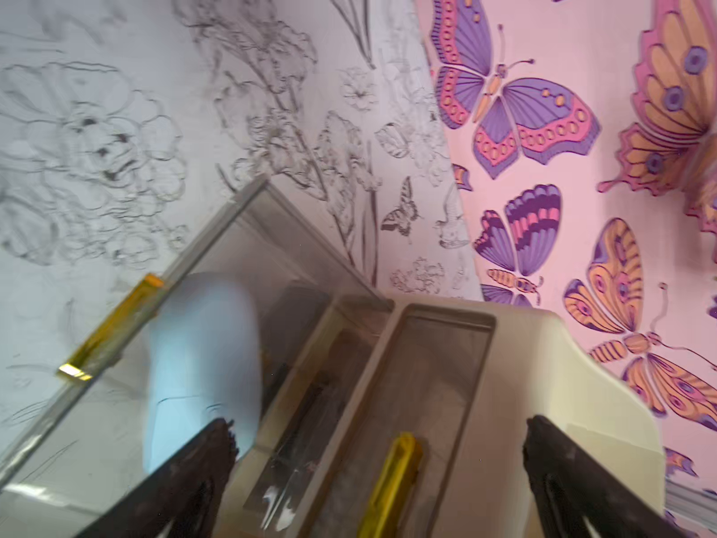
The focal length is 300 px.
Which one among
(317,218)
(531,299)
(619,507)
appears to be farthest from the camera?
(531,299)

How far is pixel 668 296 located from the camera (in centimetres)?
41.9

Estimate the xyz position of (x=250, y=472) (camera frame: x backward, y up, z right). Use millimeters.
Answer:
(-223, -135, -76)

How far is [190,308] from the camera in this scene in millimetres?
170

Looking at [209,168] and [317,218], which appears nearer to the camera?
[209,168]

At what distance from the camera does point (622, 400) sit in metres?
0.163

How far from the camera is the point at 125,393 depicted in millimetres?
247

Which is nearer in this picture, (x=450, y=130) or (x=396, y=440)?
(x=396, y=440)

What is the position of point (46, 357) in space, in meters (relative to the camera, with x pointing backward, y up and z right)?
(-0.220, -0.056, -0.209)

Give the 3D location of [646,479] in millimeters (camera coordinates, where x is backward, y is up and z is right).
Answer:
(-187, -128, 189)

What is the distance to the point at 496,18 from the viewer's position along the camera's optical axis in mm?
410

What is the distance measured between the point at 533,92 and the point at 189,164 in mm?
453

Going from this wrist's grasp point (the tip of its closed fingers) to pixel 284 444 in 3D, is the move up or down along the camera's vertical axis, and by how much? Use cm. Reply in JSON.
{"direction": "down", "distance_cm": 7.5}

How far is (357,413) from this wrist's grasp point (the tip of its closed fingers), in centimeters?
8.8

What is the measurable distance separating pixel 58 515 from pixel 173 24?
35.3 cm

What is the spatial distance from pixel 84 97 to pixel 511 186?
531 mm

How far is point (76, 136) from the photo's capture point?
0.735 feet

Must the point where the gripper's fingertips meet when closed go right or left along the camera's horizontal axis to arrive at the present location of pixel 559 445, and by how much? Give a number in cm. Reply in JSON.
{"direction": "right", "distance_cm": 4.6}

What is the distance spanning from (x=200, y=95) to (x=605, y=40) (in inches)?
18.21

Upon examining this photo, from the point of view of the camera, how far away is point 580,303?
0.512 m

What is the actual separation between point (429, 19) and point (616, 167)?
35.1 centimetres

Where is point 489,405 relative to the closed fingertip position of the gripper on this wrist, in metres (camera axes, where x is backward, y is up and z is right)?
(-0.042, -0.010, 0.054)

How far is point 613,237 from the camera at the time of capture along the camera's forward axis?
0.432 meters

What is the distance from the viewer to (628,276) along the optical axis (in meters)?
0.443

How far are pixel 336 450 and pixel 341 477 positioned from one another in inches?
0.48

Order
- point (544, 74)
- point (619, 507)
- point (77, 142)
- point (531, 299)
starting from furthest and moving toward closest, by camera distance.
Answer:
point (531, 299), point (544, 74), point (77, 142), point (619, 507)
